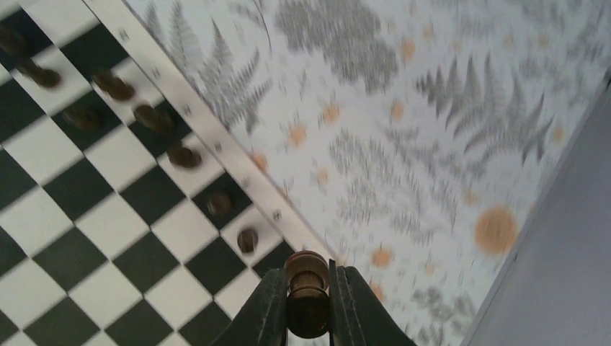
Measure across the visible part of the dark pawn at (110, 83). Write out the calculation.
Actual size ≈ 3.3 cm
Edge pixels: (94, 72), (131, 98)
Size in pixels = √((131 − 94)² + (98 − 72)²) = 45 px
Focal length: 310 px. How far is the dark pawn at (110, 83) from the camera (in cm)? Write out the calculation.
Depth = focal length × actual size / size in pixels = 310 × 3.3 / 45 = 22.7 cm
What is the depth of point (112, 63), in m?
0.236
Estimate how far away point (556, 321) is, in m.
0.266
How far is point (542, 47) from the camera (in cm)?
31.1
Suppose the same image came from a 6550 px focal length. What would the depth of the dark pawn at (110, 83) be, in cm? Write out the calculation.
Depth = focal length × actual size / size in pixels = 6550 × 3.3 / 45 = 480.3 cm
